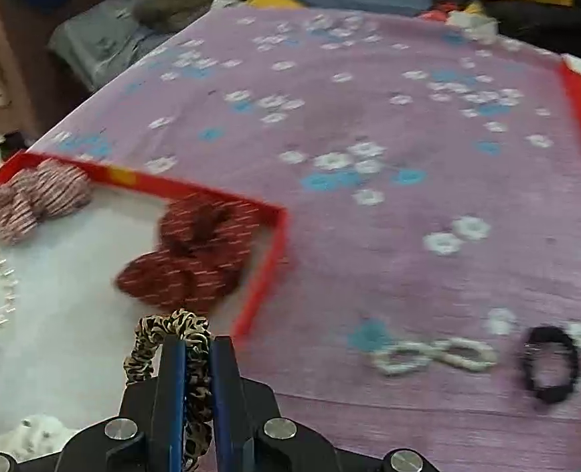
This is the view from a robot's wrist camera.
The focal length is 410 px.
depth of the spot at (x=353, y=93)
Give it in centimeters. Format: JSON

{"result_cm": 43.0}

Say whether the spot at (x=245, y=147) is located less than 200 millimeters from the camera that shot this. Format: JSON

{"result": false}

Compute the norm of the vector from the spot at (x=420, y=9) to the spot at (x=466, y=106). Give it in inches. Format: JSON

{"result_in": 45.3}

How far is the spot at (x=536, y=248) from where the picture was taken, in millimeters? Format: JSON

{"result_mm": 283}

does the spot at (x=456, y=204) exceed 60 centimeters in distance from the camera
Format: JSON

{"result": false}

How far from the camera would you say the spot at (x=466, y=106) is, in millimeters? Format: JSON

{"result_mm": 416}

